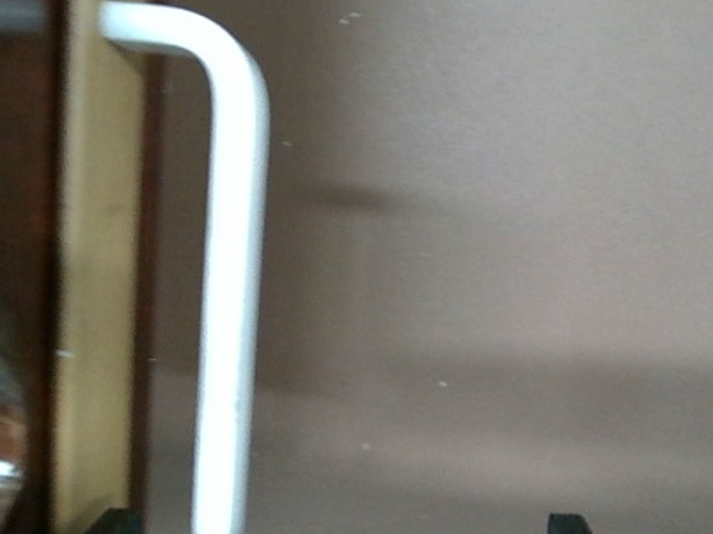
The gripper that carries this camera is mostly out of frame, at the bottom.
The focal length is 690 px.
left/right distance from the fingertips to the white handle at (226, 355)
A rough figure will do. 2 cm left
